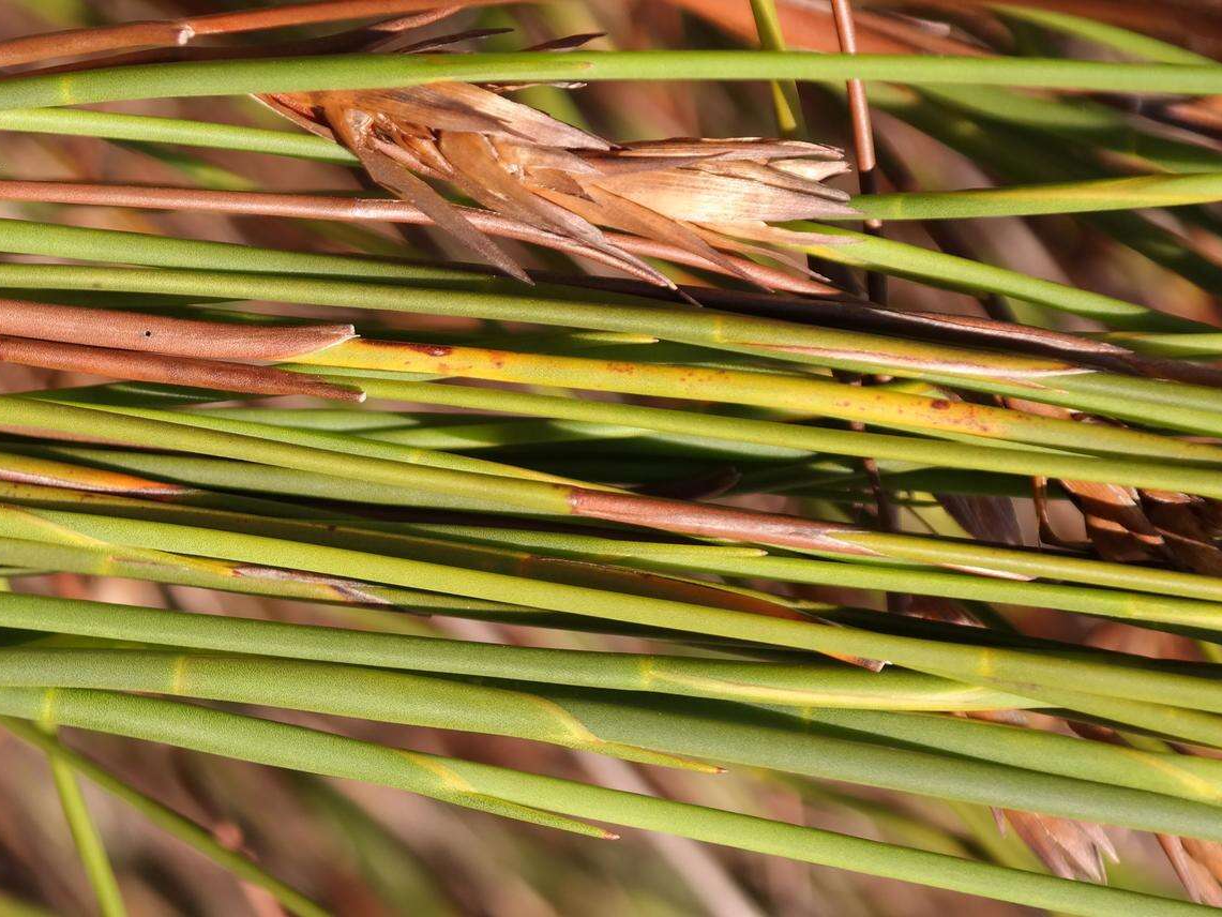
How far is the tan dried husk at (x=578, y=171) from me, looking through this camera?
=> 0.11 meters.
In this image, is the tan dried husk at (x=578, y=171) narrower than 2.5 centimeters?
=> Yes.
